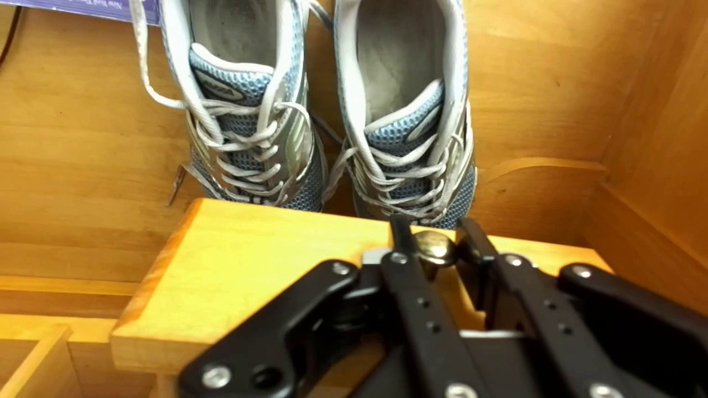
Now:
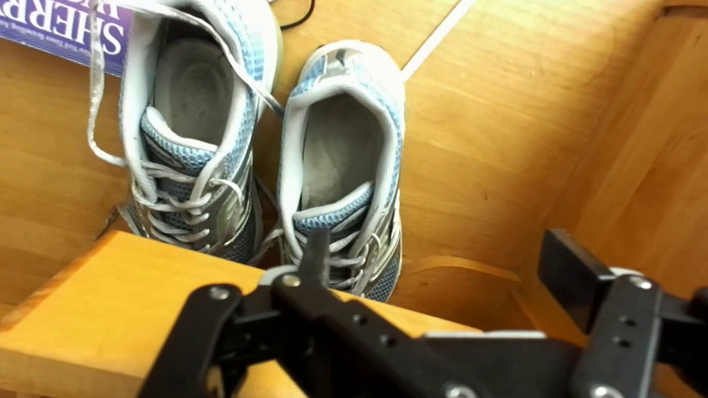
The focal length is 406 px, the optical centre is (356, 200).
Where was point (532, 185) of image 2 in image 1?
[611, 59]
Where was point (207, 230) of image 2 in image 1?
[278, 165]
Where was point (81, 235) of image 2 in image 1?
[154, 203]
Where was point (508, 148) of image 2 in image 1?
[578, 21]
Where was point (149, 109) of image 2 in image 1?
[194, 44]
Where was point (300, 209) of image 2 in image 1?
[368, 123]
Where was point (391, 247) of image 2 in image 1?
[466, 153]
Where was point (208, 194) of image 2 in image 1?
[274, 123]
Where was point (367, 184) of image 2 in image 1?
[436, 82]
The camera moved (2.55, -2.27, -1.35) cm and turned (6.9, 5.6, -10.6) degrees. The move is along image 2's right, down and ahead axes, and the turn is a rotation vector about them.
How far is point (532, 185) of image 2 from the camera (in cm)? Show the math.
Same point in image 1: (611, 59)
Lens distortion: small
With the camera's turn undone = (611, 59) rotated by (-6.9, -5.6, 10.6) degrees = (568, 159)
Parallax in x = 568 - 532 = 36 px
Pixels from centre = 568 - 356 = 212 px
Depth = (focal length * move right - pixels from centre * move ahead) / parallax = (406 * 2.55 - 212 * (-1.35)) / 36 = (1035.3 - (-286.2)) / 36 = 1321.5 / 36 = 36.7 cm
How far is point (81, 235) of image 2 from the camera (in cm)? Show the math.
Same point in image 1: (154, 203)
Lens distortion: small
With the camera's turn undone = (154, 203) rotated by (-6.9, -5.6, 10.6) degrees = (100, 210)
Parallax in y = 210 - 235 = -25 px
Pixels from centre = 210 - 200 = 10 px
Depth = (focal length * move down - pixels from centre * move ahead) / parallax = (406 * (-2.27) - 10 * (-1.35)) / (-25) = (-921.62 - (-13.5)) / (-25) = -908.12 / (-25) = 36.3 cm
